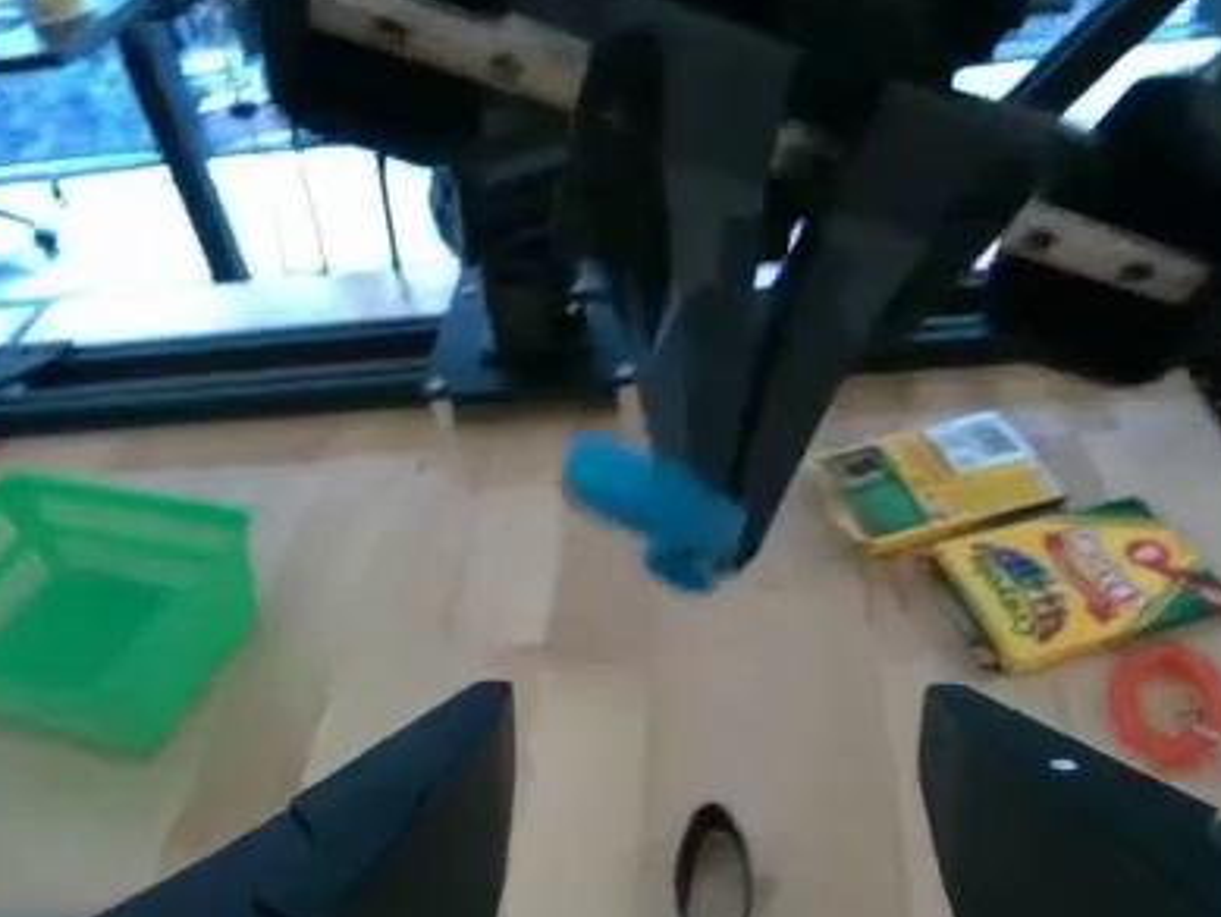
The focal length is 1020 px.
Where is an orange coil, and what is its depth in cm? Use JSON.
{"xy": [1181, 748], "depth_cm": 37.1}
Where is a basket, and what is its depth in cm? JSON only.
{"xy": [64, 617], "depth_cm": 49.6}
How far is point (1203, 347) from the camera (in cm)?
19.8
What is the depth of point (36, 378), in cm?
65.2
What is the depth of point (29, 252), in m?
2.96
